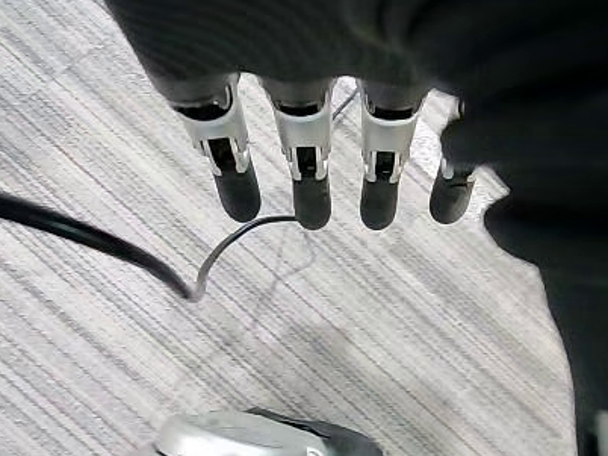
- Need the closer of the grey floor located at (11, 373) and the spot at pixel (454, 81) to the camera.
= spot at pixel (454, 81)
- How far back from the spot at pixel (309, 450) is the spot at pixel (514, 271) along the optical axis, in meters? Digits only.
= 0.290
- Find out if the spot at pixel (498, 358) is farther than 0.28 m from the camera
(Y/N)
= Y
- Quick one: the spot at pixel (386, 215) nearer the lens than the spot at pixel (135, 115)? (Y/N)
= Y
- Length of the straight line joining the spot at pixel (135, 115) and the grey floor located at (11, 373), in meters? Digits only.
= 0.331
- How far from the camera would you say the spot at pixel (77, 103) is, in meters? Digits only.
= 0.620
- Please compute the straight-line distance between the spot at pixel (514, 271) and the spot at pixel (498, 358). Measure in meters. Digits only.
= 0.128
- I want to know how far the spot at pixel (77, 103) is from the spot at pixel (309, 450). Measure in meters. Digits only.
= 0.509
